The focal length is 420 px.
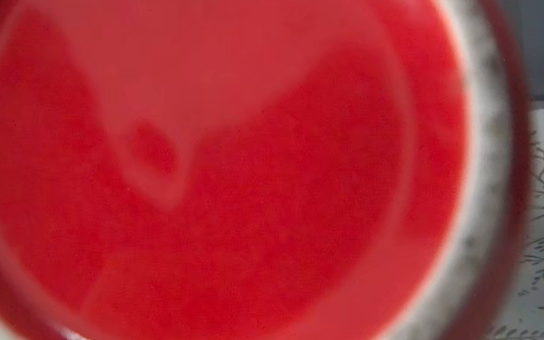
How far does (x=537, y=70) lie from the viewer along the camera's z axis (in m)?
0.501

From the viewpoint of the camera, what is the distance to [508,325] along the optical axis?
1.033 ft

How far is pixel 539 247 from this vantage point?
1.162 ft

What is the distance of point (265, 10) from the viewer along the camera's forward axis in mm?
57
